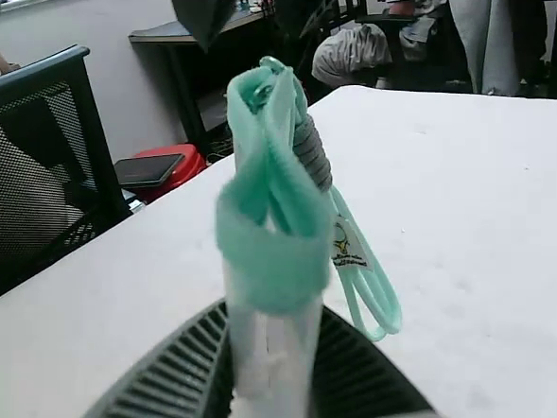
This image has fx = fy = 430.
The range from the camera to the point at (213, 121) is 253.2 cm.
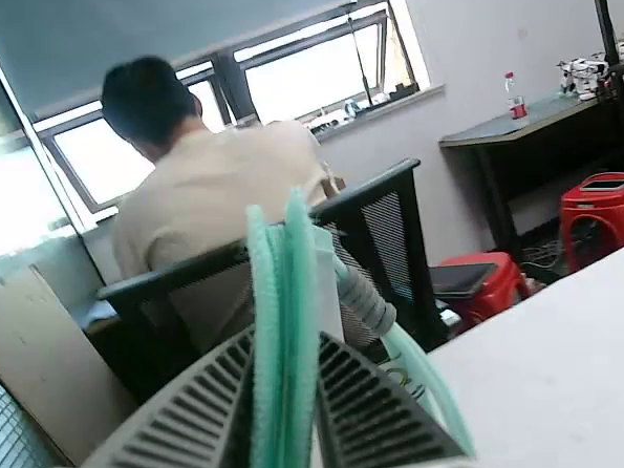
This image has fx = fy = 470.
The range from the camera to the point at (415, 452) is 8.5 cm.
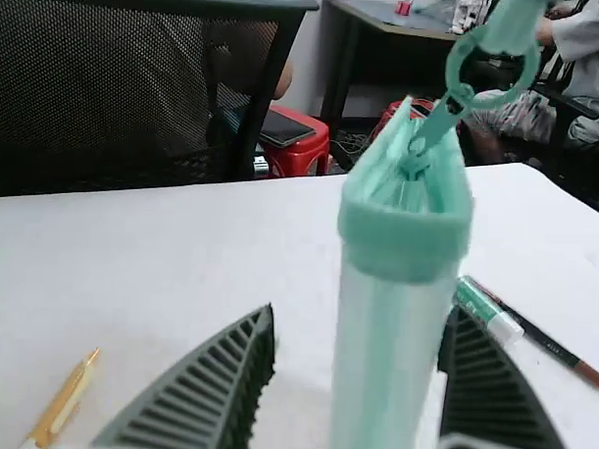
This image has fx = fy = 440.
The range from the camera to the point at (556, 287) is 45.3 cm.
